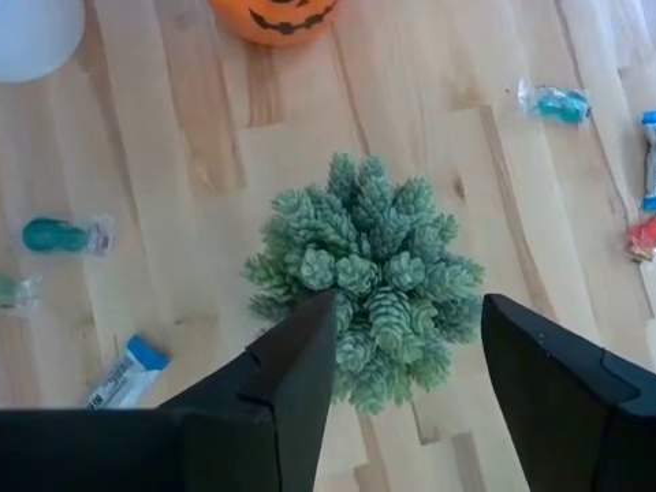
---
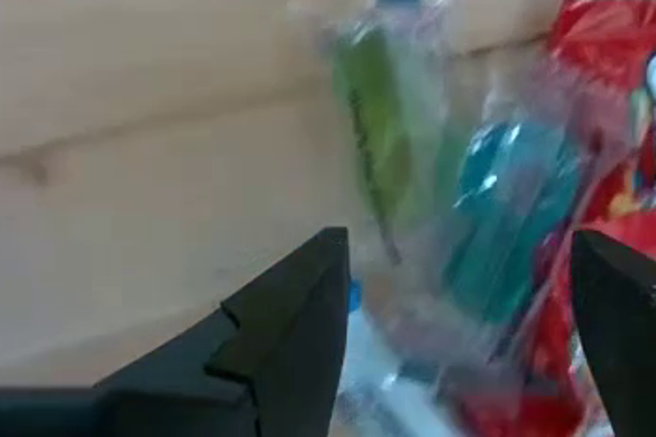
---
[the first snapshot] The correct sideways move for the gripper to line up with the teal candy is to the left.
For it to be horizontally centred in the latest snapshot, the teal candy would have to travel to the left.
